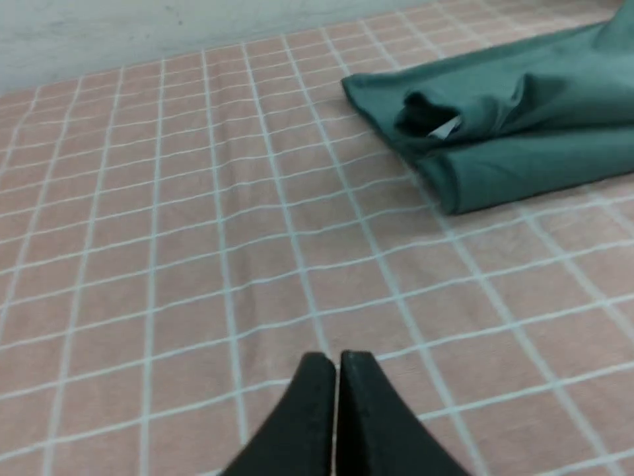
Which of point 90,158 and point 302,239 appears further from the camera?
point 90,158

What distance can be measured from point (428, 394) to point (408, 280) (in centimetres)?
8.4

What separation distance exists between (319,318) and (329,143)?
0.690 feet

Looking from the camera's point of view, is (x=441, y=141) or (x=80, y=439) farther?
(x=441, y=141)

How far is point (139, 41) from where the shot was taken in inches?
28.59

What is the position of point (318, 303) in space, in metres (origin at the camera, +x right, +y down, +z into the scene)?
(0.001, 0.038, 0.348)

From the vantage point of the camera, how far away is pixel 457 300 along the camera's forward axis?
330mm

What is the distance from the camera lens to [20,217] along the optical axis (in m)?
0.489

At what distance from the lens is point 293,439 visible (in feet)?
0.269

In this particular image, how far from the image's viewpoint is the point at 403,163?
459 millimetres

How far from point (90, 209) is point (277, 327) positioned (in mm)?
226

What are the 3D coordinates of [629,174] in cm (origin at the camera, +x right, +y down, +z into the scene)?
(21.1, -4.3, 40.3)

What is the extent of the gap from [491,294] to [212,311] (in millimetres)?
163

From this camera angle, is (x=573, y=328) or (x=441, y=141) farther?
(x=441, y=141)

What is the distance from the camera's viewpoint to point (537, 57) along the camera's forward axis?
1.686 ft

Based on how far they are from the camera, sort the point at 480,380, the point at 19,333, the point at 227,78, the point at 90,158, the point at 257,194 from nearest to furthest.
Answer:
the point at 480,380, the point at 19,333, the point at 257,194, the point at 90,158, the point at 227,78

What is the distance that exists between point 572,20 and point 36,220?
0.547 meters

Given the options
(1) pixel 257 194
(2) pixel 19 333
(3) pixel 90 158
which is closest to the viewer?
(2) pixel 19 333

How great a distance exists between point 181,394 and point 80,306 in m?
0.116

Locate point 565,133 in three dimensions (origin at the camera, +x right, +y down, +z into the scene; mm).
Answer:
(165, -69, 396)

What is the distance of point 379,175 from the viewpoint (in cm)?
45.1

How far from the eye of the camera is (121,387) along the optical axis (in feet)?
1.061

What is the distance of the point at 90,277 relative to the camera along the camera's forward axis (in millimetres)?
408
